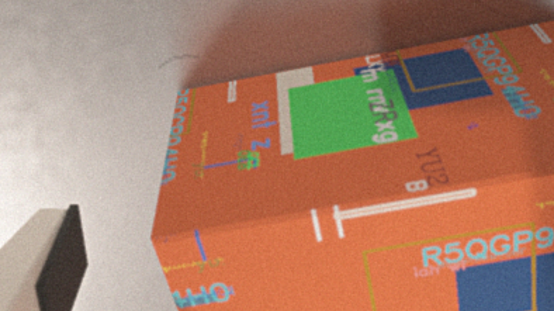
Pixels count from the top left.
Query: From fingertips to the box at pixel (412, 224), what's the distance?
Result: 0.014 m.
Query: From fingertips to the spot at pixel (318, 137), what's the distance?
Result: 0.022 m.
